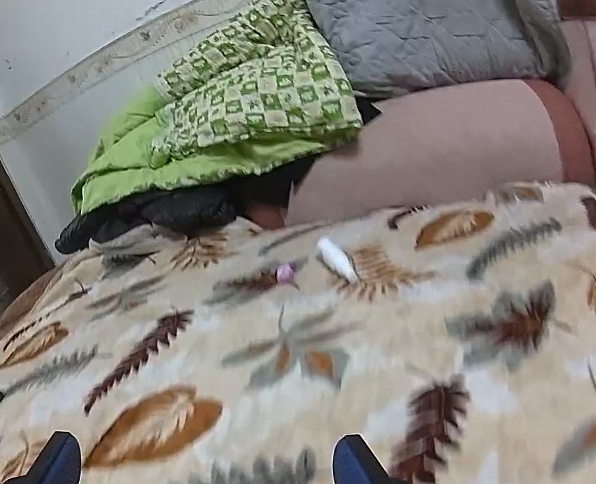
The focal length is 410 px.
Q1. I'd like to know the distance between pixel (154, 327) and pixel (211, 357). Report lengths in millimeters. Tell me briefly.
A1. Pixel (211, 357) lies at a distance from pixel (154, 327) of about 141 millimeters.

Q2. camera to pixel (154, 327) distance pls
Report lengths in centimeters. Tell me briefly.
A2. From the lens, pixel (154, 327) is about 56.6 centimeters away.

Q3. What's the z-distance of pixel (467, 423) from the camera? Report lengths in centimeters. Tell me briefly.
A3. From where the picture was taken, pixel (467, 423) is about 29.8 centimeters away.

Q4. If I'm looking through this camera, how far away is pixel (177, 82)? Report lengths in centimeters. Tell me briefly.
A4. Pixel (177, 82) appears at a camera distance of 95.3 centimeters.

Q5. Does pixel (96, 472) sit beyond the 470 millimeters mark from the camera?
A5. No.

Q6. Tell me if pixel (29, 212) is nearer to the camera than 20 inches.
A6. No.

